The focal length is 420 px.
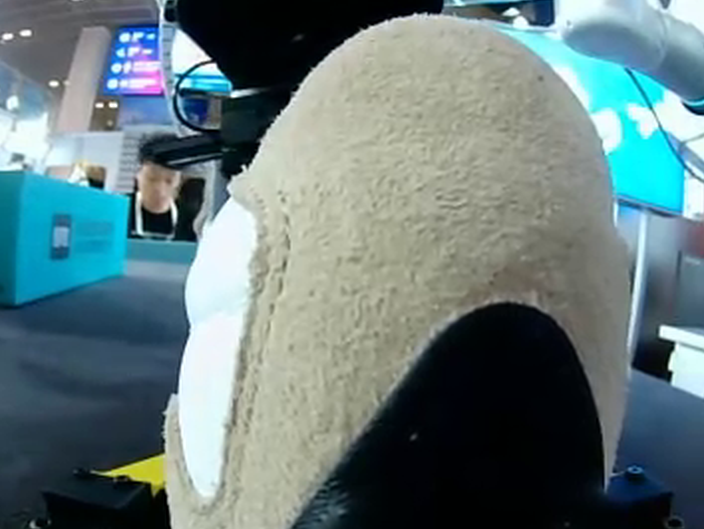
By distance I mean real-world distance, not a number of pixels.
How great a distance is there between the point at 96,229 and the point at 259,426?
23.69 inches

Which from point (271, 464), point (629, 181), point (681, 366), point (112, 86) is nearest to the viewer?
point (271, 464)

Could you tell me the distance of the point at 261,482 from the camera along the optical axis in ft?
0.190

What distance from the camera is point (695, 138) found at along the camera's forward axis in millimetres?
468

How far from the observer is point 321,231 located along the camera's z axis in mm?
66

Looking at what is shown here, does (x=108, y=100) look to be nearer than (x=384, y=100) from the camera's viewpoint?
No

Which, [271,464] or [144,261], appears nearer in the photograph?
[271,464]

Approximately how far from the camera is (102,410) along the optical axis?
17.6 centimetres

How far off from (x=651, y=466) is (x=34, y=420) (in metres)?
0.308

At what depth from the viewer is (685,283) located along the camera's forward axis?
150.8 cm

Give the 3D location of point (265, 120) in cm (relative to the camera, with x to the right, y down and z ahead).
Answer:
(-2.9, -4.9, 13.4)

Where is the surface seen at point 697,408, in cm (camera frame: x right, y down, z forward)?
(28.1, 11.2, 24.2)

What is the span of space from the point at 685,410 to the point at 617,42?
0.403 m

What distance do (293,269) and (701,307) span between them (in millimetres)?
2248

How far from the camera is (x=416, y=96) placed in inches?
2.78

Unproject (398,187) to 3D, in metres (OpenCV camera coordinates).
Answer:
(0.007, -0.012, 0.067)

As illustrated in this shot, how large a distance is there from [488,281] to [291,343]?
0.032m

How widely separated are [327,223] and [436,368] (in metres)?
0.028

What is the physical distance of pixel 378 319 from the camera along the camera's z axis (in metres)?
0.062

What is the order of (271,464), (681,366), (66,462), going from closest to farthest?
(271,464) < (66,462) < (681,366)

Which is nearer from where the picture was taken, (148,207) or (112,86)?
(148,207)

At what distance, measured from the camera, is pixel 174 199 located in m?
1.546

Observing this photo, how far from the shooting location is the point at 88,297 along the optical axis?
0.441 metres
